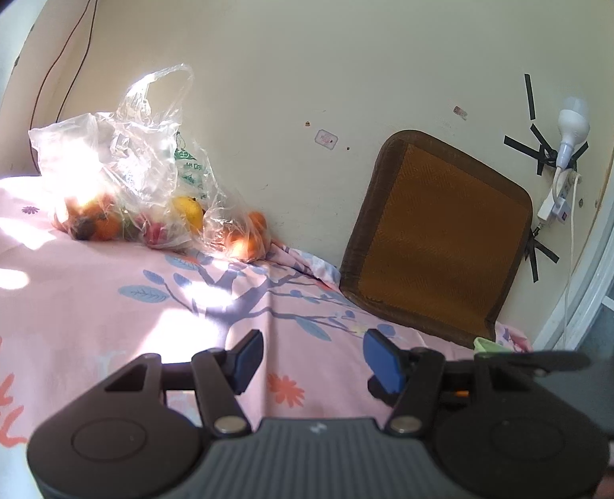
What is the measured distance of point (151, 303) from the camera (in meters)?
0.21

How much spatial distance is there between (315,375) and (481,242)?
43.9 cm

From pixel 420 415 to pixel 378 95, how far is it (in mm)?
483

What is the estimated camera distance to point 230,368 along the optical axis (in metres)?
0.09

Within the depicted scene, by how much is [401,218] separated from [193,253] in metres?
0.33

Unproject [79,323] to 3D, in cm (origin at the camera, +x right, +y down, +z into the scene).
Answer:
(-15.2, 4.6, 14.9)

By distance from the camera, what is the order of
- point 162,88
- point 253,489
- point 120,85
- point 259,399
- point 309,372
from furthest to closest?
point 120,85 → point 162,88 → point 309,372 → point 259,399 → point 253,489

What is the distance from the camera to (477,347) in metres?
0.30

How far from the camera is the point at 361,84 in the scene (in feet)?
1.39

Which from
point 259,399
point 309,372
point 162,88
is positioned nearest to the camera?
point 259,399

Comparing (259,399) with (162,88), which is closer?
(259,399)

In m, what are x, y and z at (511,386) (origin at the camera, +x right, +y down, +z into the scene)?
(0.058, 0.038, 0.063)

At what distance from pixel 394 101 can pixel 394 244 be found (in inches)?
9.64

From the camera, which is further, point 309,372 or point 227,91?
point 227,91

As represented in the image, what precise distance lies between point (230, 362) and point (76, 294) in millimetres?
165

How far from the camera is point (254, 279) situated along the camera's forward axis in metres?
0.34

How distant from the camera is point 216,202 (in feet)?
1.11

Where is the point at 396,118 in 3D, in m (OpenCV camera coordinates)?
(0.146, -0.219, 0.444)

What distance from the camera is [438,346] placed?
1.281 ft

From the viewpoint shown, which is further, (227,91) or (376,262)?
(376,262)

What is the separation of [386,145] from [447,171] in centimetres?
11.8

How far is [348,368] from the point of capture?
24.7cm

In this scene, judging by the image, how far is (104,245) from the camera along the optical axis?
251mm
